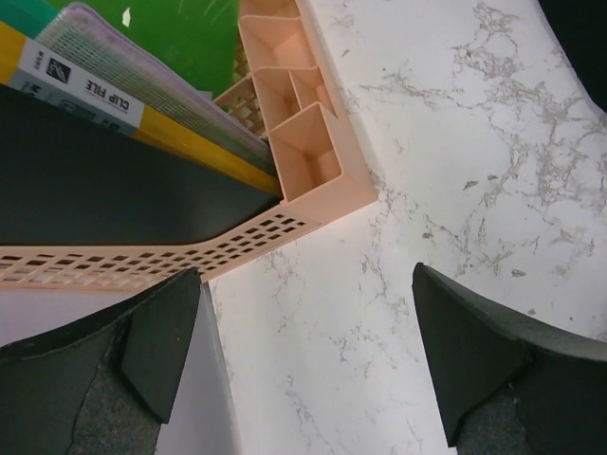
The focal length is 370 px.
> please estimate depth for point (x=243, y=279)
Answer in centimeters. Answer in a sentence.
The distance between the camera and point (x=243, y=279) comes out to 47.4 cm.
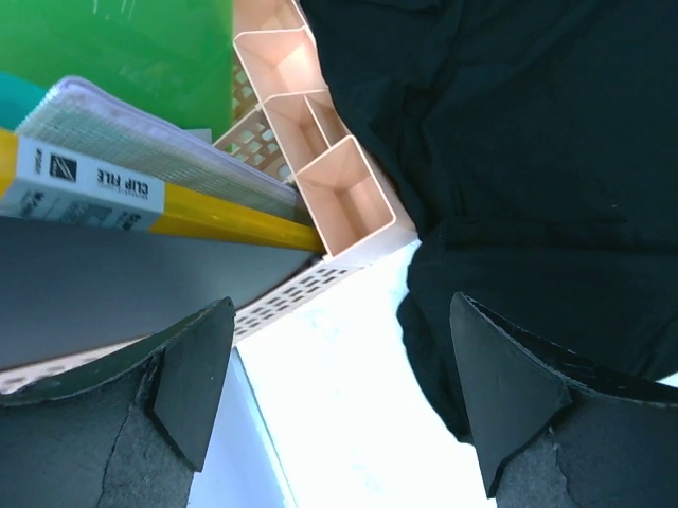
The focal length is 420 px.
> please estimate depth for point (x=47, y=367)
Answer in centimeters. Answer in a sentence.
The distance between the camera and point (x=47, y=367) comes out to 28.5 cm.
